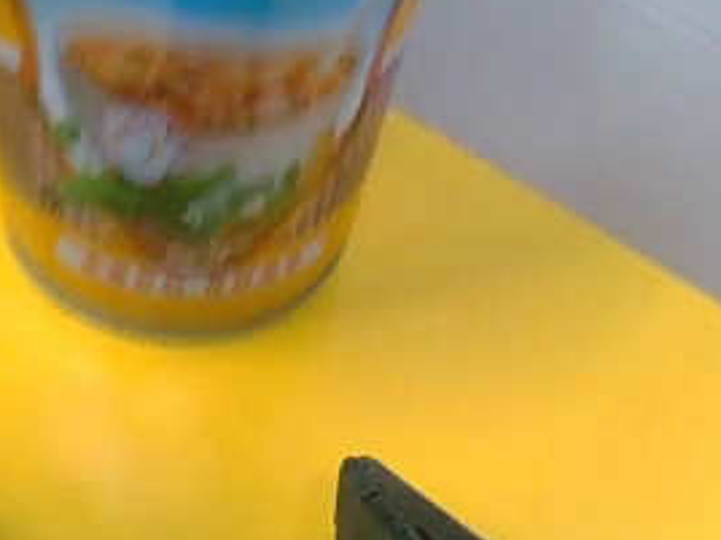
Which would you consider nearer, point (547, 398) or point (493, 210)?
point (547, 398)

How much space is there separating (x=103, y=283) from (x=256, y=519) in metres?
0.045

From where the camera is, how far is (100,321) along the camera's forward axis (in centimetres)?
17.4

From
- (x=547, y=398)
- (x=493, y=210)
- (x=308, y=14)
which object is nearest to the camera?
(x=308, y=14)

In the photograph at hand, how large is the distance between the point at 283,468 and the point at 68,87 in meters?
0.068

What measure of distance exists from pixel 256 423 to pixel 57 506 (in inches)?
1.38

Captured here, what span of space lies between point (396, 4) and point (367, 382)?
64mm

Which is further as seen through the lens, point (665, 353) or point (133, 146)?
point (665, 353)

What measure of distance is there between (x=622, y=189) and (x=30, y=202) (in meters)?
0.376

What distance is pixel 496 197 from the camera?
0.689ft

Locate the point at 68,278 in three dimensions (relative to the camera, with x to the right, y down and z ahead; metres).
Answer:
(-0.048, 0.001, 0.169)

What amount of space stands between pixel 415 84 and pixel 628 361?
14.67 inches

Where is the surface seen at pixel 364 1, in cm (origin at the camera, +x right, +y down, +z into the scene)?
(0.0, -3.3, 13.4)

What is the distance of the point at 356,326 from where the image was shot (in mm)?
185

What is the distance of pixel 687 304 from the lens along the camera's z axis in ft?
0.659

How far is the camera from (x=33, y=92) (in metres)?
0.144

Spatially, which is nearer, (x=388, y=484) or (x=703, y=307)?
(x=388, y=484)

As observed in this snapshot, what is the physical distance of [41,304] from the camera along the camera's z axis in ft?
0.578

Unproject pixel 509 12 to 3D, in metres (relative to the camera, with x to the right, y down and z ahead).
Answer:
(0.063, -0.113, 0.491)

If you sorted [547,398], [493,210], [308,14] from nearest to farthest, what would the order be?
1. [308,14]
2. [547,398]
3. [493,210]

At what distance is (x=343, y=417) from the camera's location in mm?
173

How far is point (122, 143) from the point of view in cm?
14.3

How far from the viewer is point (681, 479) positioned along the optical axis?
0.178 meters
